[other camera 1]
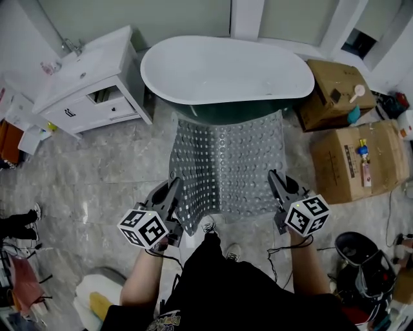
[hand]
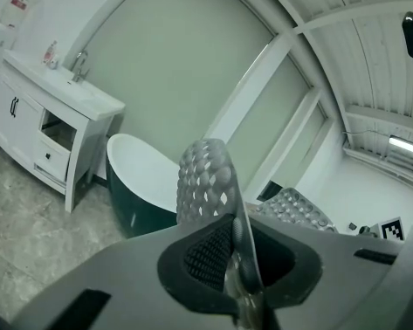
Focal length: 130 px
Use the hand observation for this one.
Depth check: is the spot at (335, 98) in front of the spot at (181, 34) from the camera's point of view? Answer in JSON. {"answer": false}
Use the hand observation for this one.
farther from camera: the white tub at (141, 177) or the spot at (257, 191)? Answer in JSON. {"answer": "spot at (257, 191)"}
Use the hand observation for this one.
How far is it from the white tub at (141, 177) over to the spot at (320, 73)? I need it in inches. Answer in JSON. {"answer_in": 104.9}
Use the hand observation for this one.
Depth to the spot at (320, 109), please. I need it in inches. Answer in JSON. {"answer_in": 68.2}
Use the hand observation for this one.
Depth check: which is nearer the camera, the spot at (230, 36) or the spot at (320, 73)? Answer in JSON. {"answer": "spot at (230, 36)"}
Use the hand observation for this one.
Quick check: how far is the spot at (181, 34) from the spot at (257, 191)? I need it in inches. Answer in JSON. {"answer_in": 83.6}
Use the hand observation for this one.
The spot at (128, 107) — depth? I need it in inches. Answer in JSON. {"answer_in": 44.8}
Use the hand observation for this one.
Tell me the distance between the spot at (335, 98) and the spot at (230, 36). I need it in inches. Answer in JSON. {"answer_in": 85.5}
